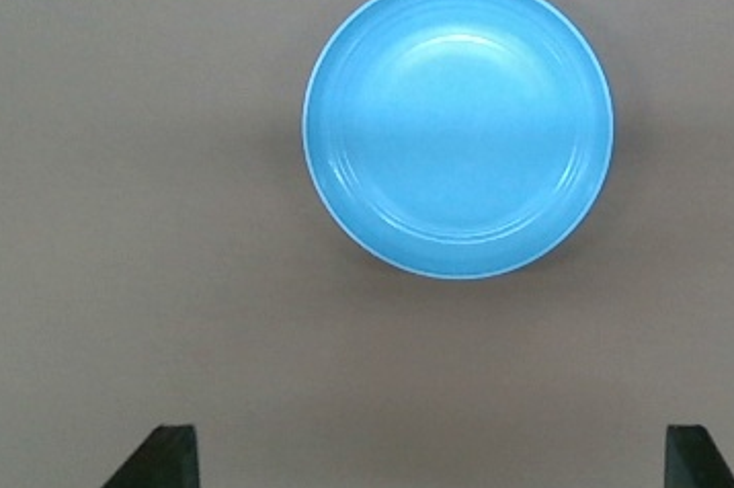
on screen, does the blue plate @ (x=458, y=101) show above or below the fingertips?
above
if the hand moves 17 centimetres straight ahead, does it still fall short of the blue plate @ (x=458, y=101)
yep
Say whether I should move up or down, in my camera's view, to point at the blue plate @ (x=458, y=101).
up
